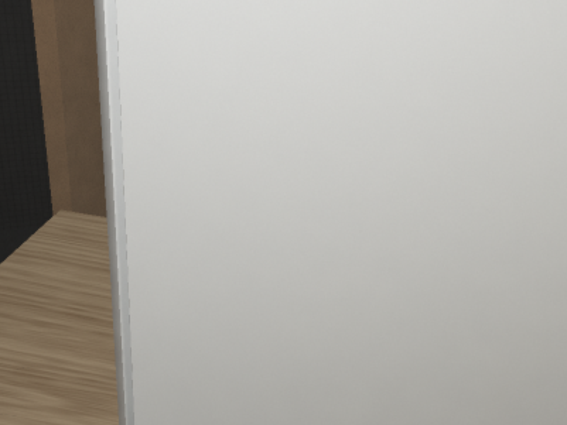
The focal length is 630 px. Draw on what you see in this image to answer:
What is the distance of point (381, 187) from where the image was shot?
10.39 inches

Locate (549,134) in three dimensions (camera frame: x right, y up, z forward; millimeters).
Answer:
(119, 35, 275)

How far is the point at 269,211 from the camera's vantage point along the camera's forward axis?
25.5cm

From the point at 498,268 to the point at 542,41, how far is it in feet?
0.38

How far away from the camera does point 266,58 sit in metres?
0.22

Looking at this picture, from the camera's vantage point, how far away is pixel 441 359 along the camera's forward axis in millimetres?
331

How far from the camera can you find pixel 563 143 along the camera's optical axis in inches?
11.00

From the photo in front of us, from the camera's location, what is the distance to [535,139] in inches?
10.77

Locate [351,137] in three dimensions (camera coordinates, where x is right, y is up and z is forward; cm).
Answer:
(2.7, 3.0, 24.8)

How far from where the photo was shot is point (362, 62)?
0.23 m

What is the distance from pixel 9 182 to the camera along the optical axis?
2.46 meters

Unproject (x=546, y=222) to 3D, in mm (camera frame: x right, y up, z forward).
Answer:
(129, -5, 302)

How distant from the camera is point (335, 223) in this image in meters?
0.27
